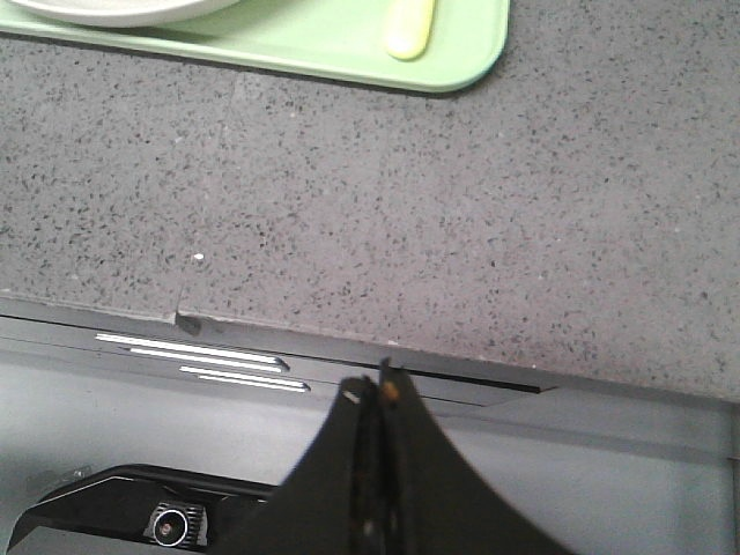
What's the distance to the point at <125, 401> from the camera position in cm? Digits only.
109.5
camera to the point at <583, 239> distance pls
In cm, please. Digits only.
26.3
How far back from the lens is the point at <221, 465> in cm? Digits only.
107.4
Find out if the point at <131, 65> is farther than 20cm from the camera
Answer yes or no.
yes
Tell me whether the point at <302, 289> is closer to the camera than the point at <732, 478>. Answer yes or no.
yes
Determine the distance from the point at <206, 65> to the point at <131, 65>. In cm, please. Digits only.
3.8
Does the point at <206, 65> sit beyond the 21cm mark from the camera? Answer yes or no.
yes
